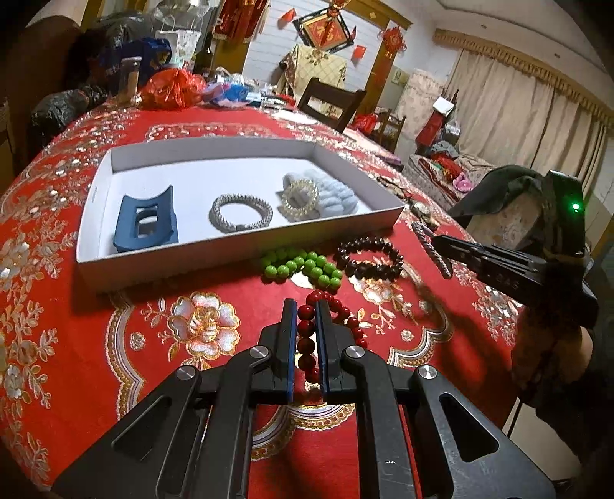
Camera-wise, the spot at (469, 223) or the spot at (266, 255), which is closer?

The spot at (266, 255).

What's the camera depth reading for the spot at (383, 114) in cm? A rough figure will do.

287 centimeters.

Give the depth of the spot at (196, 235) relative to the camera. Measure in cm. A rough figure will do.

19 centimeters.

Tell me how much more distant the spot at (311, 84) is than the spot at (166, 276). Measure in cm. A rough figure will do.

79 centimeters.

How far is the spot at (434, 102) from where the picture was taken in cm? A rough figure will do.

261 centimeters.

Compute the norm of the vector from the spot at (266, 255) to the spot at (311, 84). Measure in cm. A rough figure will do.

111 centimeters.

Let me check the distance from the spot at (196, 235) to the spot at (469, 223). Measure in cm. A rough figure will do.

126 centimeters.

